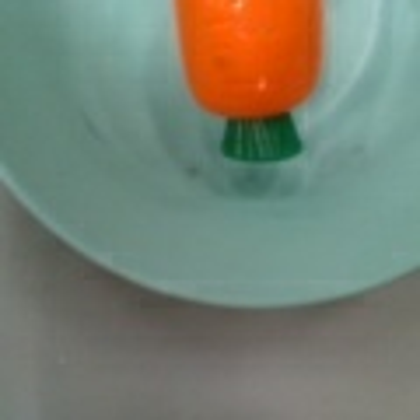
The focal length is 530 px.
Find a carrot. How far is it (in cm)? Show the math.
Pixel: (250, 64)
Endpoints: (190, 80), (316, 80)
Apparent size = 316 - 190 = 126 px
Actual size: about 2.9 cm
Depth = focal length * actual size / apparent size = 530 * 2.9 / 126 = 12.2 cm
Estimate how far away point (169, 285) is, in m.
0.12
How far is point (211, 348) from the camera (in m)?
0.18
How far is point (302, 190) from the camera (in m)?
0.15
